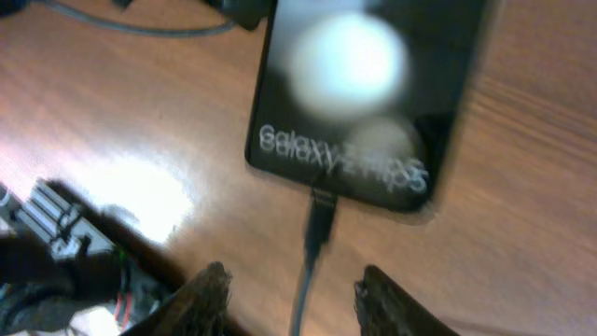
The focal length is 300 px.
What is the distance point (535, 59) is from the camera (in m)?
0.287

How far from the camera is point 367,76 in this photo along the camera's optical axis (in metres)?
0.100

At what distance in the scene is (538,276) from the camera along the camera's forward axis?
261 mm

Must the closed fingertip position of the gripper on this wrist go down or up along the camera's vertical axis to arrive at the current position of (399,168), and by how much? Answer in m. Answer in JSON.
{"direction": "up", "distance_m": 0.034}

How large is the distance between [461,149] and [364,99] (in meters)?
0.239

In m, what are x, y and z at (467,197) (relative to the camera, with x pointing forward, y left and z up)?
(0.287, -0.164, -0.029)

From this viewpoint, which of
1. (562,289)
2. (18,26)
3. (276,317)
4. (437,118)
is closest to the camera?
(437,118)

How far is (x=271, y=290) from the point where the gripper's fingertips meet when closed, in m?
0.257

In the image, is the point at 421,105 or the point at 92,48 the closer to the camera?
the point at 421,105

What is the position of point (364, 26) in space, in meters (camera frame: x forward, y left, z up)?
(0.099, -0.022, 0.046)

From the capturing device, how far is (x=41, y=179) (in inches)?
17.15

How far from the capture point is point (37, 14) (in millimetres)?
527

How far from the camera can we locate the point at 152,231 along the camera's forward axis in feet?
1.271

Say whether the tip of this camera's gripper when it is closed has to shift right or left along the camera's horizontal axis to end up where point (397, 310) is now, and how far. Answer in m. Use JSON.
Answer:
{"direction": "right", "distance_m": 0.022}

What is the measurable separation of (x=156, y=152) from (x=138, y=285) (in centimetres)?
16.6

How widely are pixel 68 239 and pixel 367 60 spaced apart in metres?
0.442

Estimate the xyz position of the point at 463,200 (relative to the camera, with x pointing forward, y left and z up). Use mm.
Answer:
(287, -160, -32)

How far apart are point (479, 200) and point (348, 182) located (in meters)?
0.240

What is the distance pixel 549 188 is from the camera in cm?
26.8

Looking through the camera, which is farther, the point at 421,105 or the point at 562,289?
the point at 562,289

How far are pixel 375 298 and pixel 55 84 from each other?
60.4 centimetres

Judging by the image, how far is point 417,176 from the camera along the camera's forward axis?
0.094 metres

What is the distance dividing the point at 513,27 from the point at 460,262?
0.236 meters

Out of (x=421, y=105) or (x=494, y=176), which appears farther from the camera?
(x=494, y=176)

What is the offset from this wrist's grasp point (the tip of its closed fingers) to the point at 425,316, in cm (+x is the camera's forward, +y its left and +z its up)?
(-3.3, -2.7, 0.4)

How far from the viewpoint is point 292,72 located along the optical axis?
0.353 ft

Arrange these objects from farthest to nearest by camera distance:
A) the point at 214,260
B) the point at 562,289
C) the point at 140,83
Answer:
the point at 140,83 → the point at 214,260 → the point at 562,289
